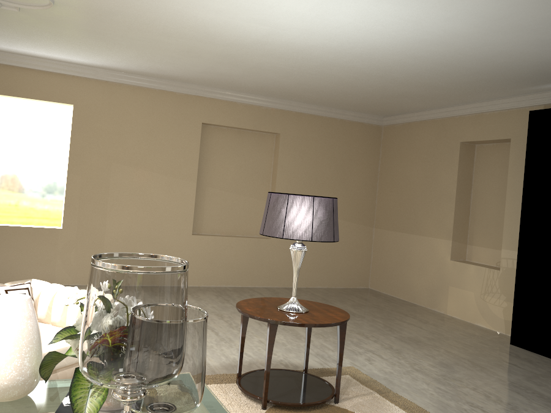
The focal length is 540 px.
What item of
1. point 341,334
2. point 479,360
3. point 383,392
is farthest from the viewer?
point 479,360

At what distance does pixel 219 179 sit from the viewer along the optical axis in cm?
666

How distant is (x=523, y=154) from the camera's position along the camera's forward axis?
5.33 meters

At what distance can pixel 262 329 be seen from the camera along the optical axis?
15.5ft

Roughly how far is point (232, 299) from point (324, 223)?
3087mm

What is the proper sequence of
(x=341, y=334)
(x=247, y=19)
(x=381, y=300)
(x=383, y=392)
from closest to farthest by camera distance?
(x=341, y=334), (x=383, y=392), (x=247, y=19), (x=381, y=300)

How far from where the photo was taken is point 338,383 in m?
3.15

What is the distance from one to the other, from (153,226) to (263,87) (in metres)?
2.03

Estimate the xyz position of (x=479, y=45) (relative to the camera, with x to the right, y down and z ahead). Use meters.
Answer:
(1.46, -1.15, 3.86)

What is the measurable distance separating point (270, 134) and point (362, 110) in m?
1.26

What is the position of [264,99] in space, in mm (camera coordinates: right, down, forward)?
(-133, -1326, 6661)

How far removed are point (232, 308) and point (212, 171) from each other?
1.90 m

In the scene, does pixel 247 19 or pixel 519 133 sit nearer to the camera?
pixel 247 19

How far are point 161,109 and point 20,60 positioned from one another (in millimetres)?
1535

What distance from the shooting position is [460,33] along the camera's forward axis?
11.9ft

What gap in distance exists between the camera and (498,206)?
587 cm

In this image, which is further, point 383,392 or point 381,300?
point 381,300

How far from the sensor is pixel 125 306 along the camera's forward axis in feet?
3.96

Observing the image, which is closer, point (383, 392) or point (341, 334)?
point (341, 334)

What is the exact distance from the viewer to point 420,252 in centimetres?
660

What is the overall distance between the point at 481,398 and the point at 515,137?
2904 millimetres

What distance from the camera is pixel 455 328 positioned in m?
5.49

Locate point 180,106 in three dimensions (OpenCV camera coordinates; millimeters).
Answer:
(-1107, -1168, 6249)
